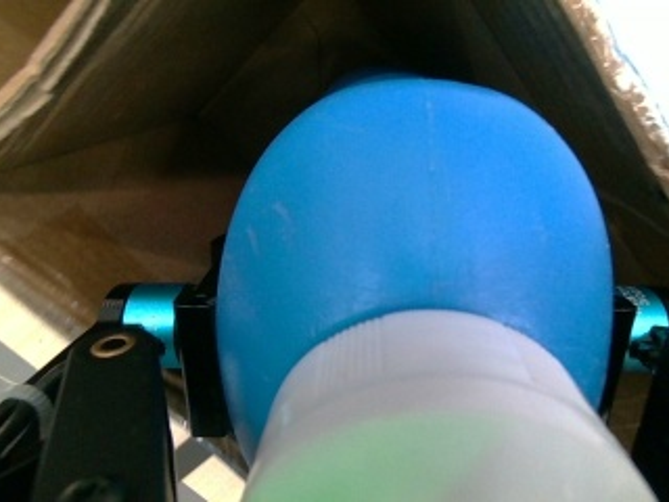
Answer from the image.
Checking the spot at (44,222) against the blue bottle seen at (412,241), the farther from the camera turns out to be the spot at (44,222).
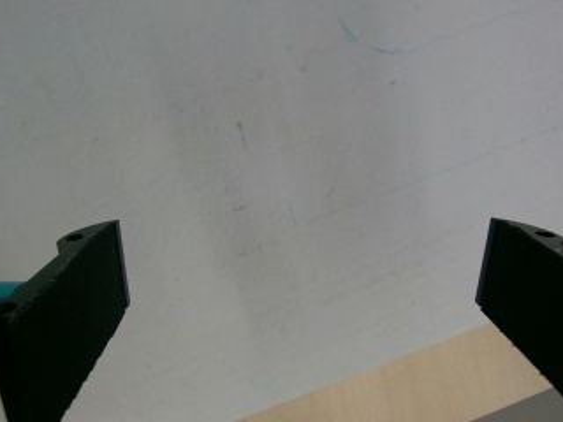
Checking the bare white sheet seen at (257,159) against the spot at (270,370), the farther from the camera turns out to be the spot at (270,370).
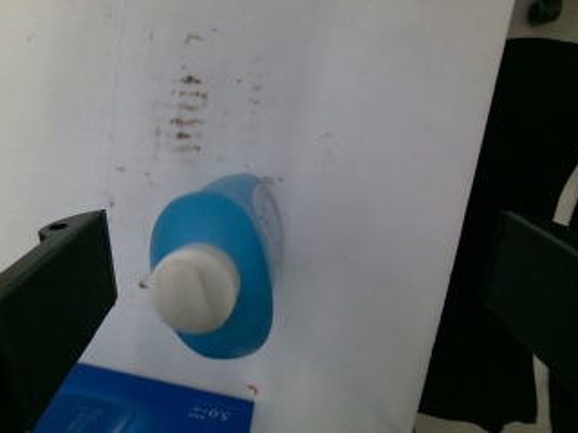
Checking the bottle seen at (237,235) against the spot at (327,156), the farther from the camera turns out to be the spot at (327,156).
